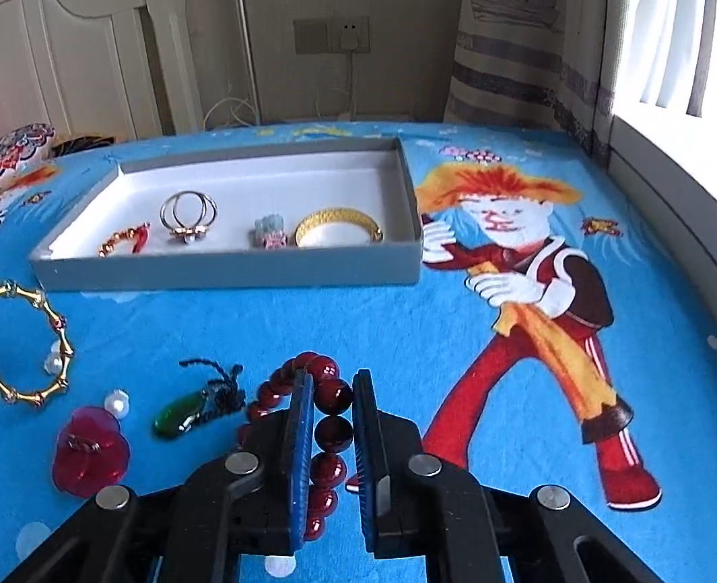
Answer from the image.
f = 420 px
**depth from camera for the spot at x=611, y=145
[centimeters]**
Approximately 36.8 cm.

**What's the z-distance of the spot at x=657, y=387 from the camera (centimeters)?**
Approximately 18.6 cm.

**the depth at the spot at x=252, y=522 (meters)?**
Approximately 0.061 m.

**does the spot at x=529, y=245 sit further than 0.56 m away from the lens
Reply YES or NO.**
NO.

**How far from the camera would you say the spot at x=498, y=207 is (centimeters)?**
Approximately 32.5 cm.

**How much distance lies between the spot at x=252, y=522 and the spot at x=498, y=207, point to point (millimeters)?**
Approximately 315 mm.

